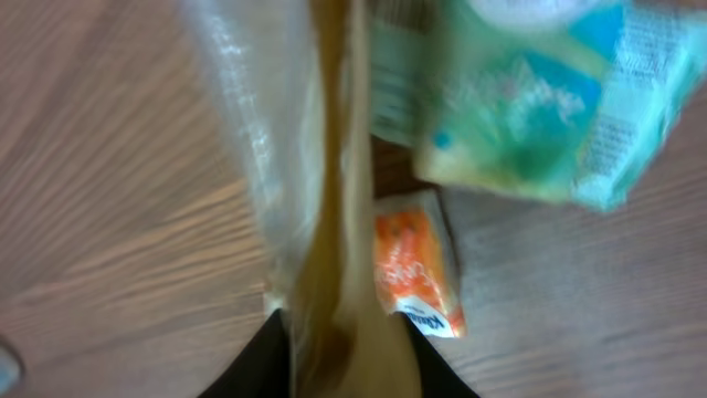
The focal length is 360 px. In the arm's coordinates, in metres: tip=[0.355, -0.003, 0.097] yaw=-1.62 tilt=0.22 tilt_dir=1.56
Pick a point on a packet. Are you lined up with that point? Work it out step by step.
Packet: pixel (415, 272)
Going straight down, the gripper lands at: (395, 182)
Offset right in the image: about 0.016 m
Offset up in the image: about -0.033 m
Image right, in the arm's axes = (cos(yaw), sin(yaw)) = (cos(-1.62), sin(-1.62)) = (-0.049, -0.999)
Image up, in the arm's axes = (-sin(yaw), cos(yaw)) = (0.999, -0.049)
Move = offset right * image right + offset up * image up = 0.016 * (-0.049, -0.999) + (-0.033) * (0.999, -0.049) = (-0.034, -0.014) m
New position = tip + move = (0.355, -0.003) + (-0.034, -0.014) = (0.321, -0.017) m
Length of the move = sqrt((-0.034)^2 + (-0.014)^2) = 0.037 m
Lined up (within 0.02 m)? 0.037 >= 0.02, so no
